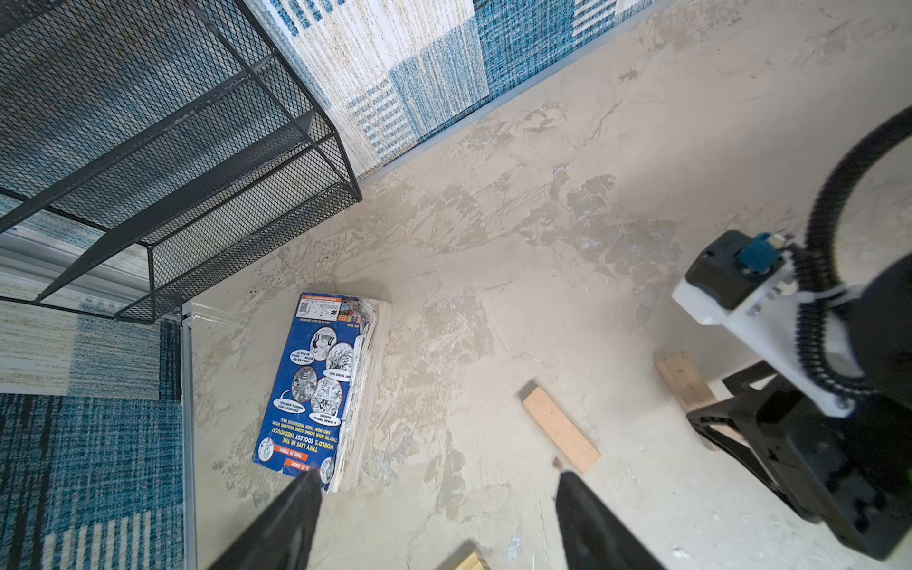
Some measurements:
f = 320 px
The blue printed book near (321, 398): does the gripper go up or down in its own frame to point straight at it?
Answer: down
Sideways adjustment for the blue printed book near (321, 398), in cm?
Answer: left 13.0 centimetres
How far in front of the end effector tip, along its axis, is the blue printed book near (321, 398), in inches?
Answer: around 8.2 inches
